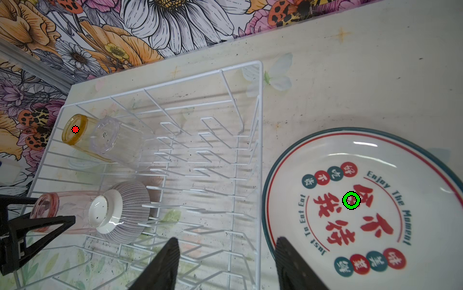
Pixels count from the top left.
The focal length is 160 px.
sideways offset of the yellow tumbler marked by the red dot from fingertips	29.2 cm left
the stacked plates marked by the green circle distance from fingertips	18.7 cm
